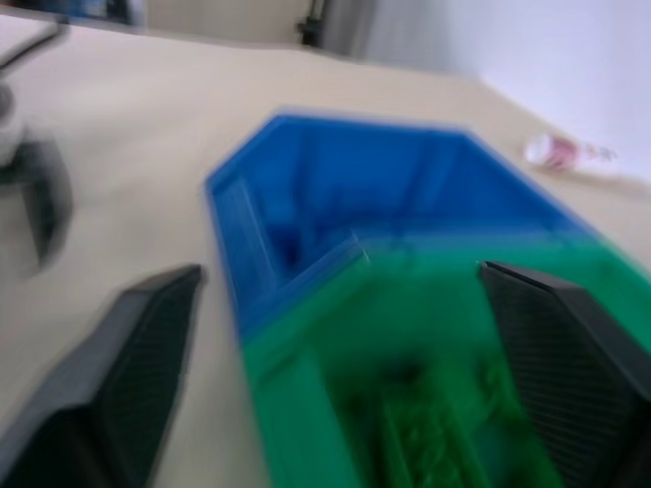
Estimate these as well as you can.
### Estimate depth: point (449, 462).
150 mm

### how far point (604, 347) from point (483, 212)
209 mm

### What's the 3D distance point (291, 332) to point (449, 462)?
78 mm

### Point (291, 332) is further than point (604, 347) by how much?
83 mm

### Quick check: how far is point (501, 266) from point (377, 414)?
92 mm

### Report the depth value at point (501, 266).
92 mm

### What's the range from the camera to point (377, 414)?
157 mm

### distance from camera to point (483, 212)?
257 mm

